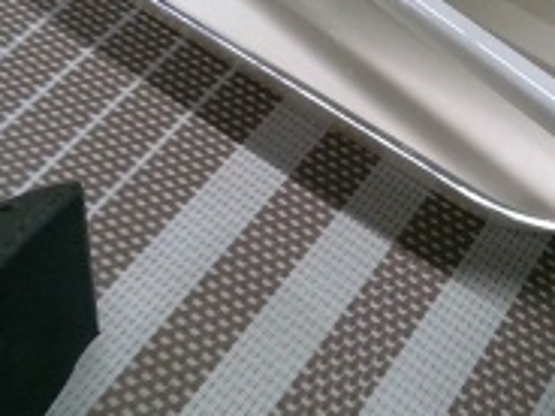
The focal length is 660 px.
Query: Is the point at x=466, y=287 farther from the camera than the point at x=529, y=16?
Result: Nope
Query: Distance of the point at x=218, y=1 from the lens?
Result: 13.4 centimetres
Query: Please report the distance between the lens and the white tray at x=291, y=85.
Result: 10.8 centimetres
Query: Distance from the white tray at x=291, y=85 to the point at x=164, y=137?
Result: 2.9 centimetres
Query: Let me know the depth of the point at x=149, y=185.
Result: 11.9 centimetres
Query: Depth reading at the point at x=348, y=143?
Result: 12.3 centimetres
